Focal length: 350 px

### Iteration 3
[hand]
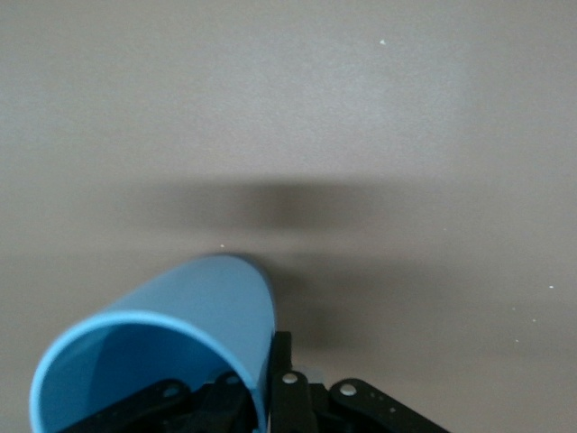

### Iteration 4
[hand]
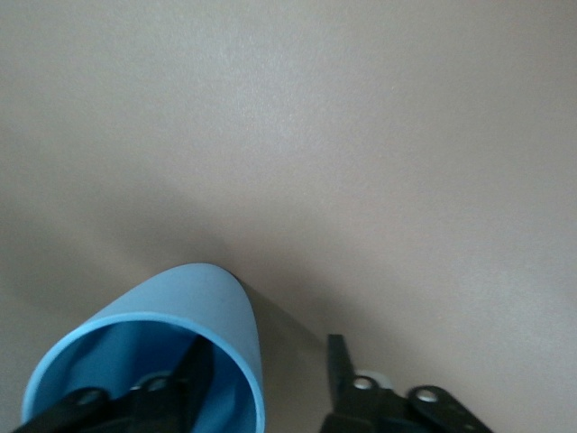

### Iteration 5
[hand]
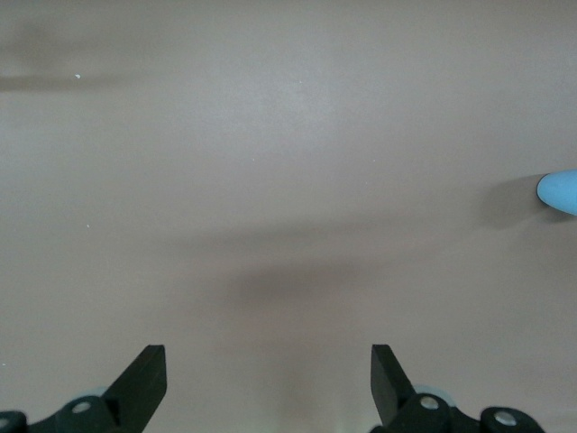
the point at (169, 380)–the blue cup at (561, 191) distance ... 758 millimetres
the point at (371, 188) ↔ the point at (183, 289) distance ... 379 millimetres
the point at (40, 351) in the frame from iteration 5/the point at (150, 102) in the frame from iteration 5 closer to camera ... the point at (150, 102) in the frame from iteration 5
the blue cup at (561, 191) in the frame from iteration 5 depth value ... 543 millimetres
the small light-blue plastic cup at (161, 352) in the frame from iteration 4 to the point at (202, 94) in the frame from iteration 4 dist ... 141 millimetres
